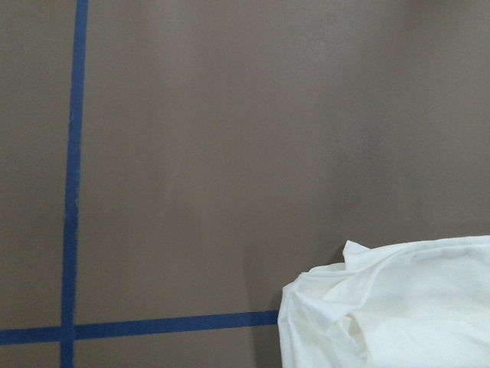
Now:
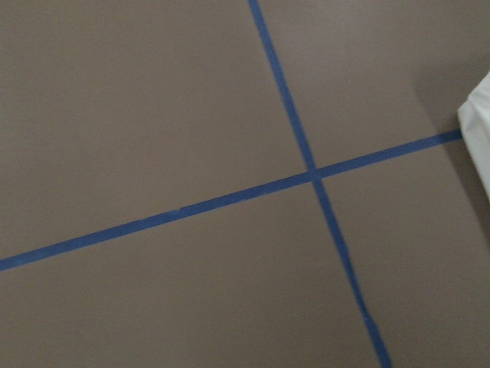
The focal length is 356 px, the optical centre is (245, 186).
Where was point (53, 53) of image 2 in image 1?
out of view
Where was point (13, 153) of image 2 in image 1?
out of view
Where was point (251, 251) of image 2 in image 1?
out of view
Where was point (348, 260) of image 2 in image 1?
out of view
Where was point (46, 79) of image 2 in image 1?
out of view
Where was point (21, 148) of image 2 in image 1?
out of view
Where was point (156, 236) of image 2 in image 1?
out of view
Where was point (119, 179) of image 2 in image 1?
out of view
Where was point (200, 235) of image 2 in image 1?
out of view
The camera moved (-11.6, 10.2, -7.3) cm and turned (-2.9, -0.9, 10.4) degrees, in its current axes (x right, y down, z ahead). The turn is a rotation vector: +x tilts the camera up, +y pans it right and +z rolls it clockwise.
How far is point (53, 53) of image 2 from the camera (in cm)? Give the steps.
In image 1: out of view, so can't triangulate
Depth by eye ~ 33.6 cm
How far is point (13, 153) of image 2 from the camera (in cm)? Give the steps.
In image 1: out of view, so can't triangulate
Depth by eye ~ 31.6 cm
